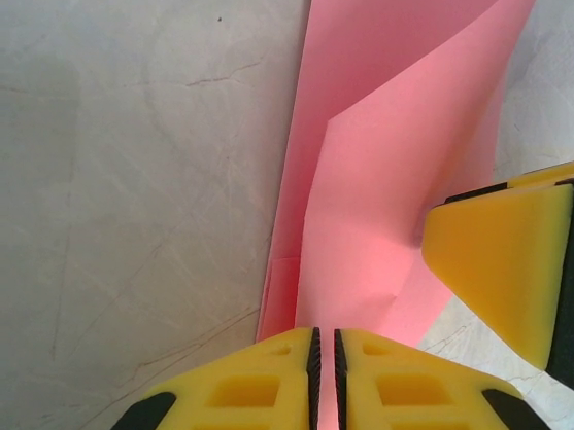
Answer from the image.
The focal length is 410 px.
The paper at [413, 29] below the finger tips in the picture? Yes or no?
No.
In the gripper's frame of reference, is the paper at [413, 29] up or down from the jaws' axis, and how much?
It's 0.064 m up.
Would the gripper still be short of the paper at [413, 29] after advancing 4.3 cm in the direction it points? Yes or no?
yes
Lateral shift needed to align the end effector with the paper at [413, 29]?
I'd say 0.026 m to the right.
